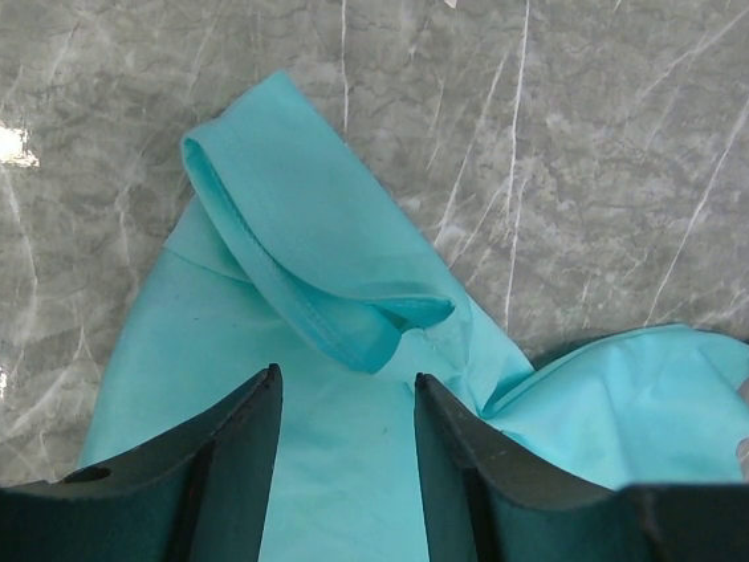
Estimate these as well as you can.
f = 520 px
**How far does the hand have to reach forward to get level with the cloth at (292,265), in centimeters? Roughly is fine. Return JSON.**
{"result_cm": 7}

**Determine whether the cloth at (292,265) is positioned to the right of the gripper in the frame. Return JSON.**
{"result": false}

